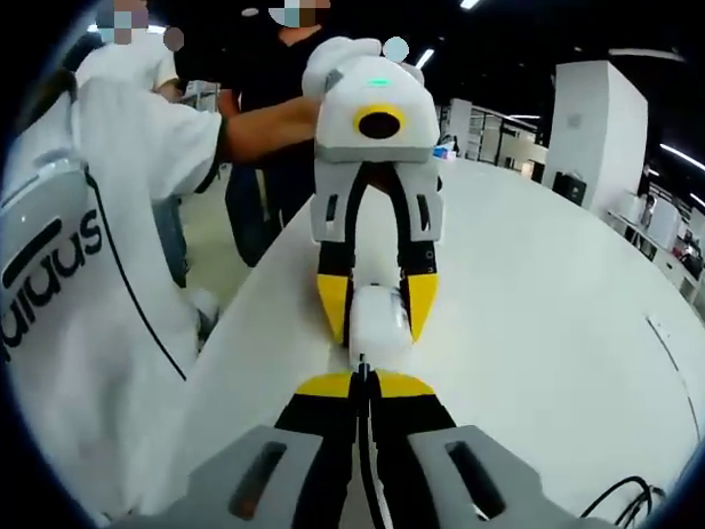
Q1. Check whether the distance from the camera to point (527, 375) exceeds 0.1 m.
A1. yep

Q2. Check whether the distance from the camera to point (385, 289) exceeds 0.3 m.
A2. nope

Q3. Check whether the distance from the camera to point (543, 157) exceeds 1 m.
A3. yep

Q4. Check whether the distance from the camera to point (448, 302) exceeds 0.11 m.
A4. yep

